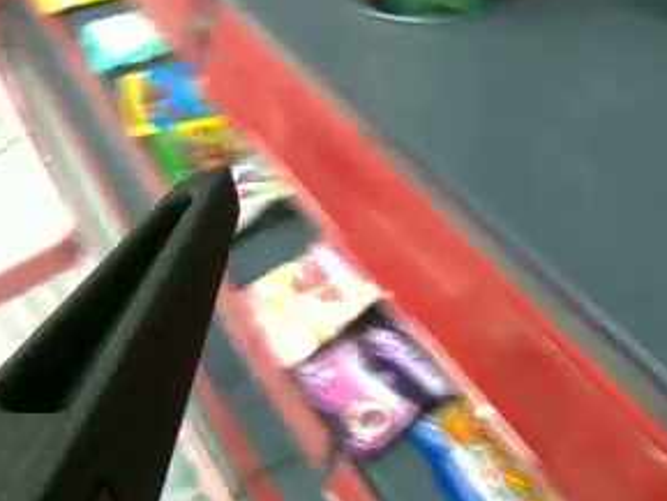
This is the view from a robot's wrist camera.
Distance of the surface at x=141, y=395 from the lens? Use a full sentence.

From the viewpoint of this photo, the surface at x=141, y=395 is 9.6cm away.

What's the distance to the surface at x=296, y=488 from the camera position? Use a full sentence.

From the viewpoint of this photo, the surface at x=296, y=488 is 107.6cm away.

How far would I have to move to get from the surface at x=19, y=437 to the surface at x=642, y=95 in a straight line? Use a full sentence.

As the crow flies, the surface at x=19, y=437 to the surface at x=642, y=95 is 25.9cm.

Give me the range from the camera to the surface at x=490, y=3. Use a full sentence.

Relative to the camera, the surface at x=490, y=3 sits at a depth of 33.5cm.

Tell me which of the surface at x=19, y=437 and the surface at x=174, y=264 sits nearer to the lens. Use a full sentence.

Checking the surface at x=19, y=437 against the surface at x=174, y=264, the one with less depth is the surface at x=19, y=437.

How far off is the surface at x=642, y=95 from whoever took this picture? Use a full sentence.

The surface at x=642, y=95 appears at a camera distance of 27.7cm.

